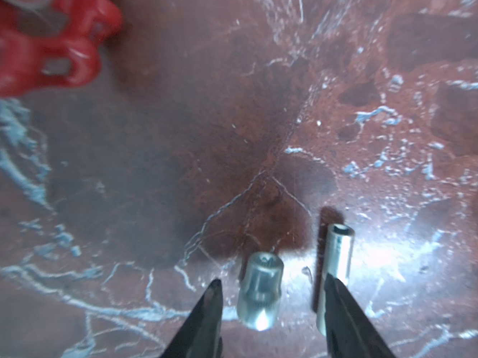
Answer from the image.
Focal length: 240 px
If the red valve handwheel were pushed directly toward the centre of the photo, which way would it move in the image, right or left?

right

To switch this shot from landscape to portrait, suppose you rotate it a quarter turn to the right, clockwise. Would the red valve handwheel then sit above or below the short socket located at (260, 285)?

above

If this photo were printed on clear film and viewed from the front, would the long socket located at (339, 234) be on the right or left of the short socket located at (260, 285)?

right

If a curtain were drawn across the photo starting from the left edge, would the long socket located at (339, 234) be hidden before the centre is?

no

